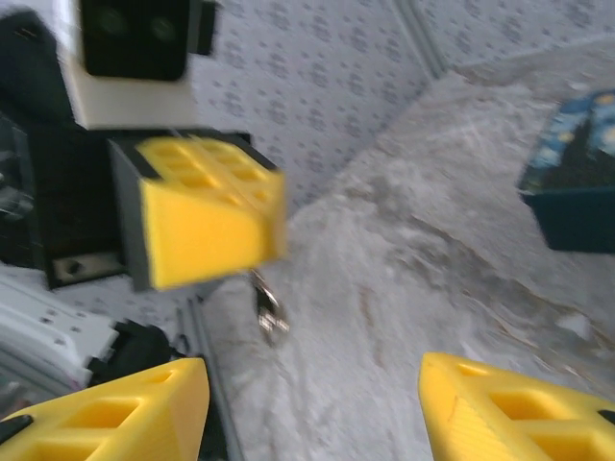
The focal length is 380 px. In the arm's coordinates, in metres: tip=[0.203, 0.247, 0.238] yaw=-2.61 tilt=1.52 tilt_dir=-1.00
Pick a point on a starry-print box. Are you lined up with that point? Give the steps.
Starry-print box: pixel (567, 184)
Where the gripper would land if lowered vertically: below the picture
Error right in the picture: about 0.140 m
Error up in the picture: about 0.198 m
Picture right, in the arm's axes = (cos(yaw), sin(yaw)) = (cos(-2.61), sin(-2.61)) = (-0.862, -0.507)
Picture up, in the arm's axes = (-sin(yaw), cos(yaw)) = (0.507, -0.862)
Move = error right * picture right + error up * picture up = 0.140 * (-0.862, -0.507) + 0.198 * (0.507, -0.862) = (-0.020, -0.242) m
Target = tip + move = (0.203, 0.247) + (-0.020, -0.242) = (0.183, 0.005) m
Length of the move = sqrt((-0.020)^2 + (-0.242)^2) = 0.243 m
Lined up (within 0.02 m)? 0.243 >= 0.02, so no
